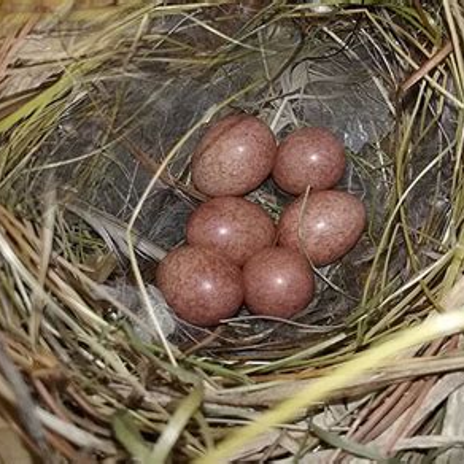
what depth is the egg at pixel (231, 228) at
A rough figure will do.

Roughly 35 centimeters.

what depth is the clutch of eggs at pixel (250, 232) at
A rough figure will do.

Roughly 35 centimeters.

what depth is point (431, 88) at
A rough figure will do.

Roughly 34 centimeters.

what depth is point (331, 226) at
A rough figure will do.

Roughly 35 centimeters.

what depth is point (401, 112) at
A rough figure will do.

Roughly 35 centimeters.

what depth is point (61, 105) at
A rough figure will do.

Roughly 34 centimeters.

